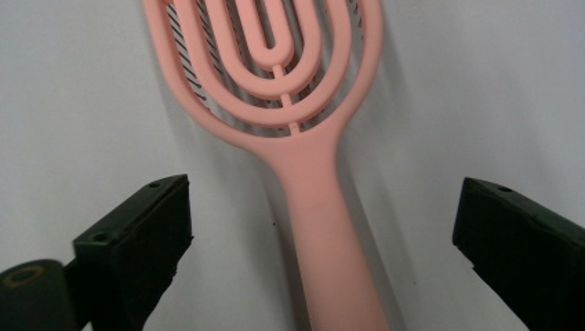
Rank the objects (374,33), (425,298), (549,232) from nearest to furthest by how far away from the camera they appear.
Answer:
(549,232) < (374,33) < (425,298)

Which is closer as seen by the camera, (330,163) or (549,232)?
(549,232)

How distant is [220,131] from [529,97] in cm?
13.5

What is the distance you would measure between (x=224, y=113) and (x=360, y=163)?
0.062 m

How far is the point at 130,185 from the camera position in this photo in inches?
5.01

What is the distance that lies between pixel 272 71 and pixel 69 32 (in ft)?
0.321

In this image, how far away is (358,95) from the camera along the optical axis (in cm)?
9.9

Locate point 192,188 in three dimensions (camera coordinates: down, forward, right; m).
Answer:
(0.010, 0.127, -0.042)

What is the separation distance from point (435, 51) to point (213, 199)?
11.6 centimetres

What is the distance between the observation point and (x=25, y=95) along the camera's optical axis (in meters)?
0.128

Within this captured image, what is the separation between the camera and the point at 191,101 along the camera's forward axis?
9.2 centimetres

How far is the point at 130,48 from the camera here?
0.129 meters

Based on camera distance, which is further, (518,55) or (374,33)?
(518,55)

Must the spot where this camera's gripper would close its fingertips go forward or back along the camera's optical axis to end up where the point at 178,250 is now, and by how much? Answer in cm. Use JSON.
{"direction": "back", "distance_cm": 3.4}

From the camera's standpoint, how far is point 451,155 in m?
0.130

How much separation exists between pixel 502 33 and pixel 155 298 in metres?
0.168

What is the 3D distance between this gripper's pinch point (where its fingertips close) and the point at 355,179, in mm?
24

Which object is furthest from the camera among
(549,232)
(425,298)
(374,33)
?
(425,298)

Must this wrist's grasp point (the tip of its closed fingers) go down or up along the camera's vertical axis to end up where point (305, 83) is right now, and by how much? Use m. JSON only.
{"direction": "up", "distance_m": 0.034}

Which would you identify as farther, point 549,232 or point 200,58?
point 200,58

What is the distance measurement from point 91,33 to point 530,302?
177 mm

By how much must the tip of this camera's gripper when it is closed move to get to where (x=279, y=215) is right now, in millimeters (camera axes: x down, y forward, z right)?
(15, 15, -14)

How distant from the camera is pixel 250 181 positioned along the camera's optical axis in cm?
12.8

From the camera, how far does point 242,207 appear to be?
0.127 metres

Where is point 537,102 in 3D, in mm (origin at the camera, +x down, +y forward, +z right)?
(-28, 133, 109)

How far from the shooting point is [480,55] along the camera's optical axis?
13.3cm

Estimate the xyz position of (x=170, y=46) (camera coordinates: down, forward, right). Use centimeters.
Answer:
(-3.7, 9.4, -3.8)
